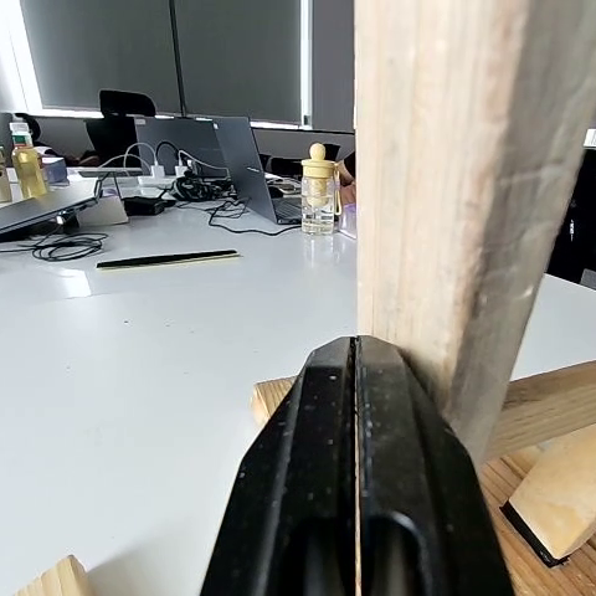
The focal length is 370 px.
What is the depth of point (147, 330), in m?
0.423
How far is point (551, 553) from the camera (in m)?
0.188
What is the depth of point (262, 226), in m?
0.892
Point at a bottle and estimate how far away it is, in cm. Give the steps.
Location: (320, 198)
Endpoints: (302, 188), (337, 188)
Size in pixels = 337 - 302 = 35 px
Actual size: about 7.7 cm
Distance from the camera = focal length * actual size / size in pixels = 370 * 7.7 / 35 = 81.4 cm
